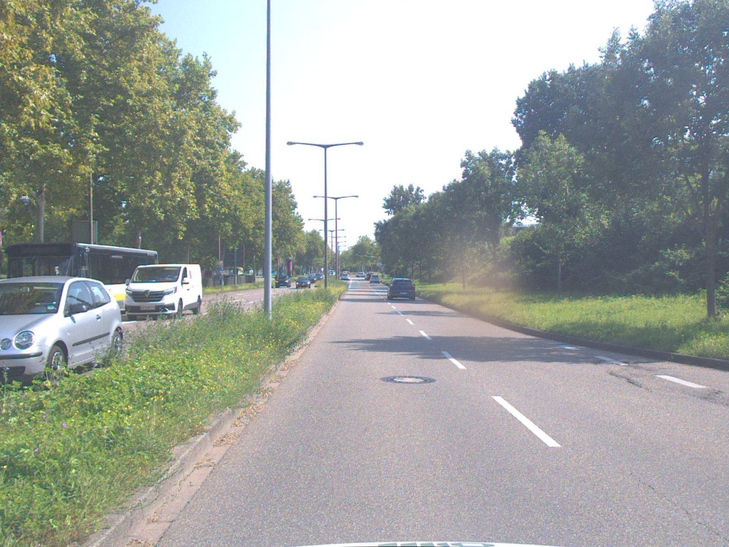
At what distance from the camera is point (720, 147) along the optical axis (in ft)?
55.3

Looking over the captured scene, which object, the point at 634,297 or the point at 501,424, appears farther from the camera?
the point at 634,297

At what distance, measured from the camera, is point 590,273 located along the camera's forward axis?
37.4 metres

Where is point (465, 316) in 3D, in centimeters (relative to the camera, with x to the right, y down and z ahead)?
(409, 167, 2973)

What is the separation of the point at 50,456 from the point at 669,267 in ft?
87.6

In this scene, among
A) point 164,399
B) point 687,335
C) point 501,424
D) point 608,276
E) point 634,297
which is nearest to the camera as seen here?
point 164,399

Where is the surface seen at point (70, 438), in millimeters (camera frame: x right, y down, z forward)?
(-1879, 1007, 4802)

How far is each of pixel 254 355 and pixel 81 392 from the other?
364cm

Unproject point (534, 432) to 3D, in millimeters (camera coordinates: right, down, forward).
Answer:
(1700, 1519, 7311)

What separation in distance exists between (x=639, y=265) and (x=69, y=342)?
27.1 metres

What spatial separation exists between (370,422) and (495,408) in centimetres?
172

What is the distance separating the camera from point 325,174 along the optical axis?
2009 inches

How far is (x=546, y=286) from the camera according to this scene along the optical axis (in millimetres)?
43544

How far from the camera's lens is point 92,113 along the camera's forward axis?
30178mm

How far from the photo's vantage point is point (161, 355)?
926cm

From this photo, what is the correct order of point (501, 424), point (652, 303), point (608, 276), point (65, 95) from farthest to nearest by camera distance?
point (608, 276) → point (65, 95) → point (652, 303) → point (501, 424)

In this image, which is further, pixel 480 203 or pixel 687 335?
pixel 480 203

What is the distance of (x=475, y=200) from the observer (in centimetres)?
4682

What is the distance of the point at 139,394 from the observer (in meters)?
6.86

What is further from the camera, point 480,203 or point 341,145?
point 341,145

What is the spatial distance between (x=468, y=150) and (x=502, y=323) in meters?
25.3

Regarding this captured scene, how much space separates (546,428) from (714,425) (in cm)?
188

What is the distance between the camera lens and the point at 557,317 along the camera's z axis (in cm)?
2299
